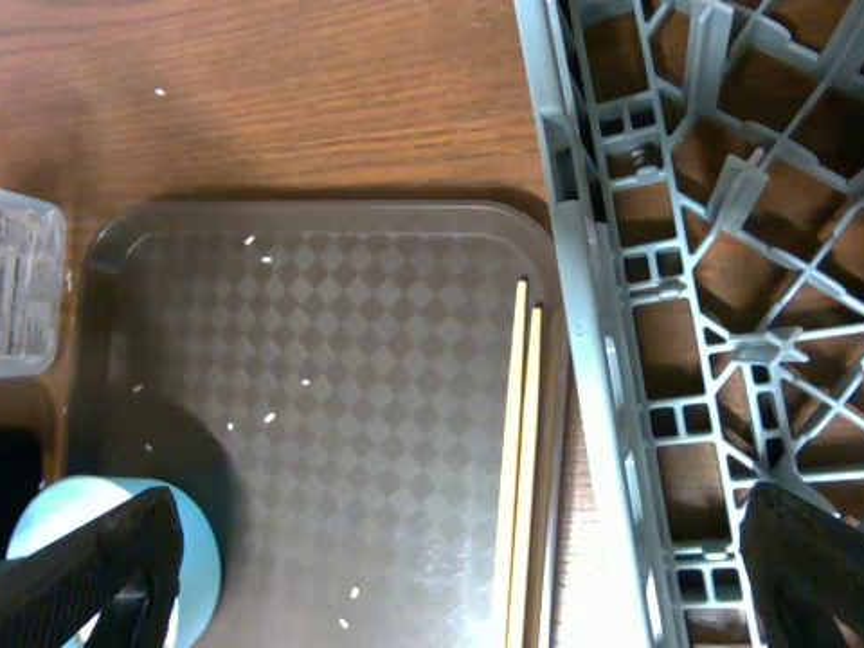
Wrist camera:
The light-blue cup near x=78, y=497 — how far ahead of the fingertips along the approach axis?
Approximately 166 mm.
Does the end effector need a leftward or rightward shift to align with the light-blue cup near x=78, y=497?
My answer: left.
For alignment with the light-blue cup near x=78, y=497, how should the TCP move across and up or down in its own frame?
It's 206 mm left and 141 mm down in the gripper's frame.
